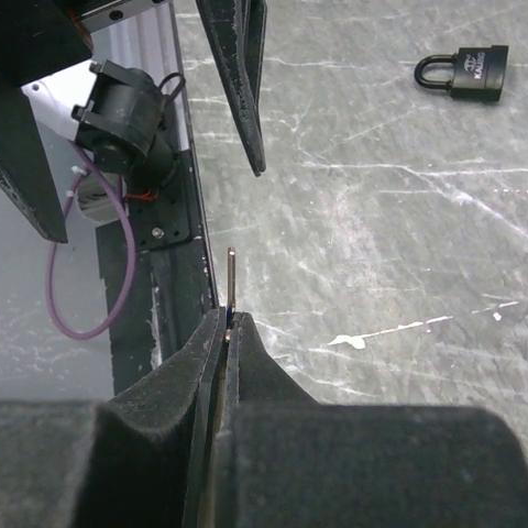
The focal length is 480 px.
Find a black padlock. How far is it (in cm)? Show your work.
Position in the image: (474, 85)
Edges: (415, 73), (504, 73)
Size in the image = 504 - 415 = 89 px
Physical size ≈ 8.7 cm
Distance = focal length · physical size / size in the image = 480 · 8.7 / 89 = 46.9 cm
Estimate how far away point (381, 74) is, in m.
0.54
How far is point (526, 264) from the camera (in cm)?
43.6
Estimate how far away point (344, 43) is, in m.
0.56
